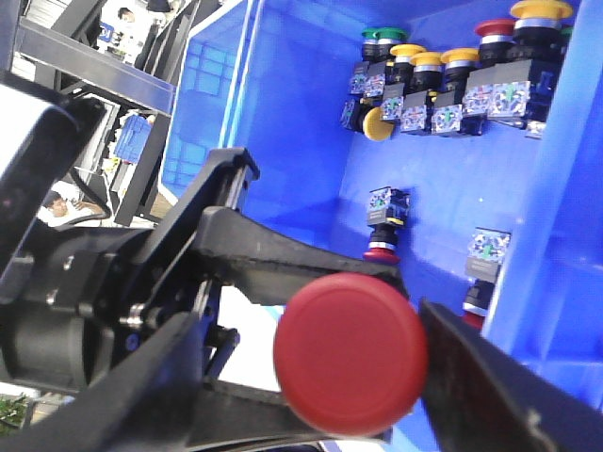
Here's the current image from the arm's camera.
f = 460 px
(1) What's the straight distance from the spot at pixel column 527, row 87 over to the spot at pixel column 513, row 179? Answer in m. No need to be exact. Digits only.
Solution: 0.07
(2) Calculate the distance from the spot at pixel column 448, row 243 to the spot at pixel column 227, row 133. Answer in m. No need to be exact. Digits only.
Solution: 0.27
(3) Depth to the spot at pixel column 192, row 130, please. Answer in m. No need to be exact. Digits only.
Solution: 0.82
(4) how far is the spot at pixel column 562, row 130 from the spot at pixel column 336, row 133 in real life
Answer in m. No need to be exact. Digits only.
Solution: 0.39
